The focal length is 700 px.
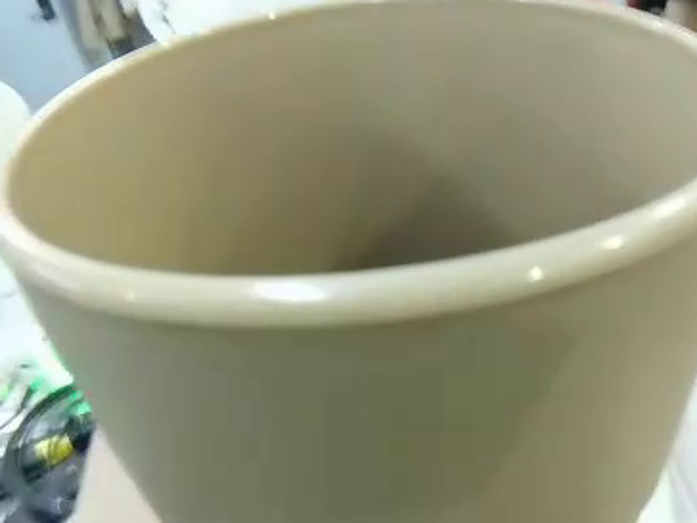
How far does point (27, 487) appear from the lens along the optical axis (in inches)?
27.75

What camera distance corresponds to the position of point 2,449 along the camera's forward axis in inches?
30.51

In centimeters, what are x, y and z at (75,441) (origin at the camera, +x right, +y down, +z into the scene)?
(-32.8, 20.8, 76.6)

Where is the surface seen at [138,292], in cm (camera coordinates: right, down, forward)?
(-1.5, 0.2, 5.0)

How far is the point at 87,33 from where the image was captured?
3.526m

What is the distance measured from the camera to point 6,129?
761mm

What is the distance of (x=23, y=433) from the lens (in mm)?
779

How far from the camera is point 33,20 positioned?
3414 mm

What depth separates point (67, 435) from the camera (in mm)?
771

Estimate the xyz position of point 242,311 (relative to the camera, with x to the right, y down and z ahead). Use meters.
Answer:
(-0.007, 0.003, 0.047)

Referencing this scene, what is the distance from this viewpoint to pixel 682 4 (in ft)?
6.393

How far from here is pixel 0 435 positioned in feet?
2.591
